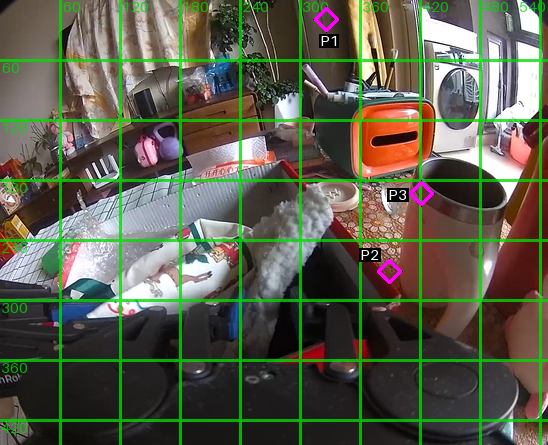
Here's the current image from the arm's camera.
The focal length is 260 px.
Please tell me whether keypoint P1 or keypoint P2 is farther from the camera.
keypoint P1

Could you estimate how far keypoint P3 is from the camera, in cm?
16.0 cm

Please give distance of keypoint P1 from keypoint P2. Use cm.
148.5 cm

